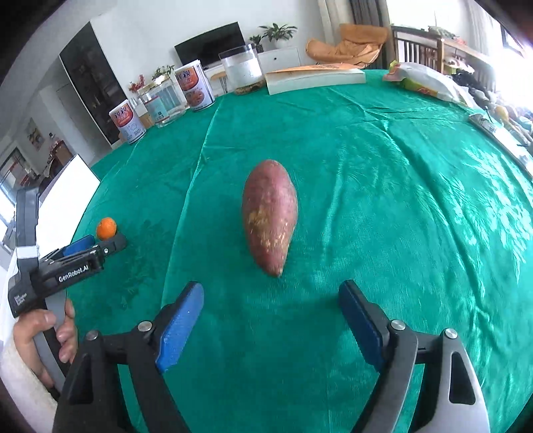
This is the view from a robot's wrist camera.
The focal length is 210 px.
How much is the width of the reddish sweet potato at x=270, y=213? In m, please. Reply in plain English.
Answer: Around 0.035 m across.
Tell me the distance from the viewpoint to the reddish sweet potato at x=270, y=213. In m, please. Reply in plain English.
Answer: The depth is 0.123 m.
